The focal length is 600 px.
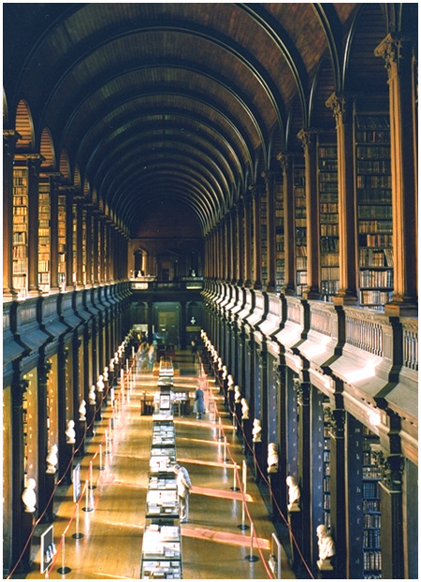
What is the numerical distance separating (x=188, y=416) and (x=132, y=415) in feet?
6.63

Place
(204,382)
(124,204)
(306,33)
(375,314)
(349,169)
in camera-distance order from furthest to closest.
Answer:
(124,204) → (204,382) → (306,33) → (349,169) → (375,314)

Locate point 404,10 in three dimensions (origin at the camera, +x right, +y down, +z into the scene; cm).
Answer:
(195, -281, 605)

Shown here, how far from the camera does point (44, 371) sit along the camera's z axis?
12.5 meters

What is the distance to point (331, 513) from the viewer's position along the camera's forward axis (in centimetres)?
823

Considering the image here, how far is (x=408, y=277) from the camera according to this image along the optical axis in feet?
19.9

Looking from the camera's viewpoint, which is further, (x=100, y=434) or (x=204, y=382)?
(x=204, y=382)

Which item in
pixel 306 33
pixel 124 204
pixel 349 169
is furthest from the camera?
pixel 124 204

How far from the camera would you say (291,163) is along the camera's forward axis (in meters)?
12.8

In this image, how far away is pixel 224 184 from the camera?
91.4ft

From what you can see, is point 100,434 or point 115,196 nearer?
point 100,434

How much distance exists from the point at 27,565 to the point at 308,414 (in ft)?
17.3

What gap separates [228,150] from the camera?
2342cm

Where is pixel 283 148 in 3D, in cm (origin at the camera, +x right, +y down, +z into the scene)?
(156, -307, 1298)

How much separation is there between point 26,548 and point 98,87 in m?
11.7

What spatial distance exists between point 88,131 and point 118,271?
18.9 metres

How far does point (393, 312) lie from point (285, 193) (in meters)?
7.10

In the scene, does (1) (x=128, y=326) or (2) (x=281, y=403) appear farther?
(1) (x=128, y=326)

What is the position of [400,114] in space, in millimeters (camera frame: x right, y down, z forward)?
(1959, -1815, 6211)

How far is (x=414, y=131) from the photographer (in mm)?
6152

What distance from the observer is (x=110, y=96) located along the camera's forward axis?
1873 cm

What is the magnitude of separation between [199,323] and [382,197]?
34360 mm

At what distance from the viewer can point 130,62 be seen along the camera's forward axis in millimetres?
17031
